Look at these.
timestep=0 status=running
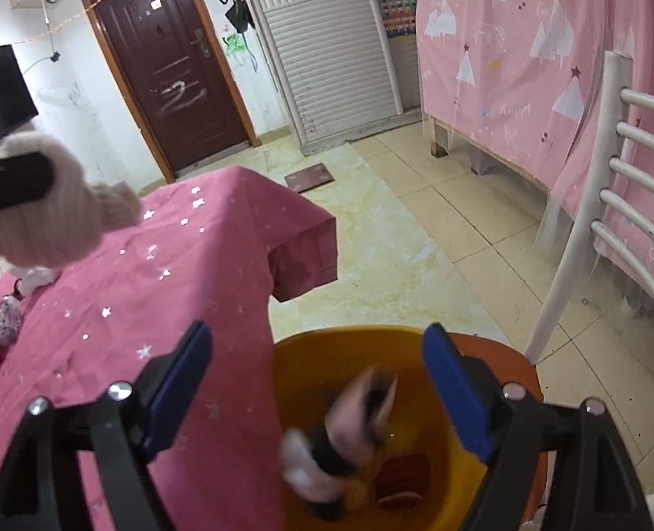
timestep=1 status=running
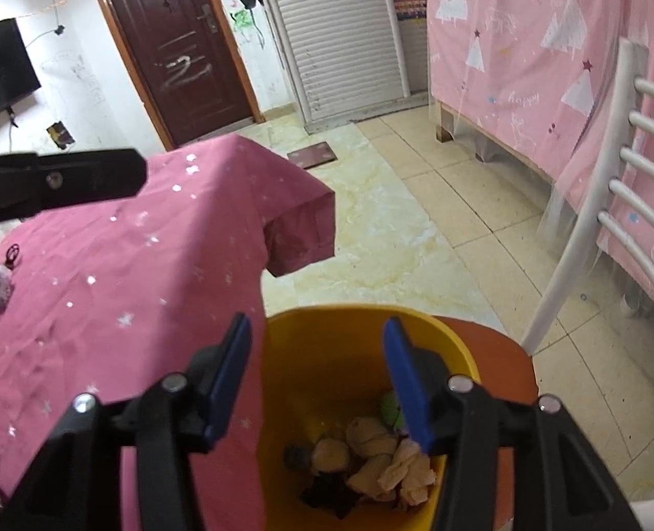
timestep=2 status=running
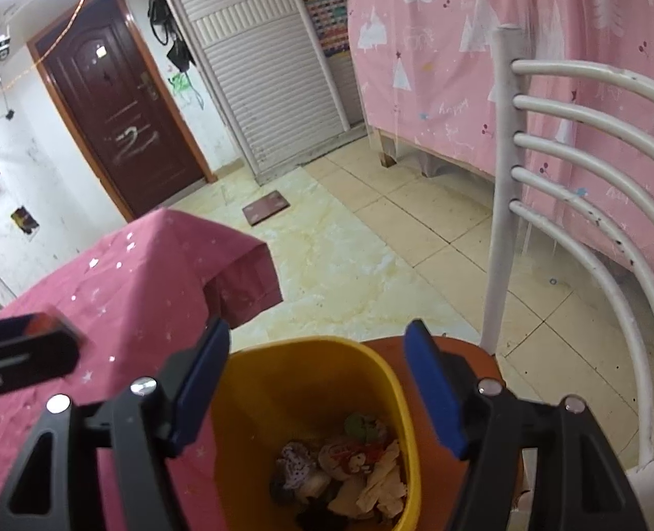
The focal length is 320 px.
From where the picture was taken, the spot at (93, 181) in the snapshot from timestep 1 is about 8.1 centimetres away.
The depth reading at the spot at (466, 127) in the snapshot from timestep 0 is 122.0 centimetres.
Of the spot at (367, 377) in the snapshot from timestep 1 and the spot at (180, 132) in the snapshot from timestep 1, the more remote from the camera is the spot at (180, 132) in the snapshot from timestep 1.
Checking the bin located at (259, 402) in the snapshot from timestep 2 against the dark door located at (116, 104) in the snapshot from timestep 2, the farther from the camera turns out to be the dark door.
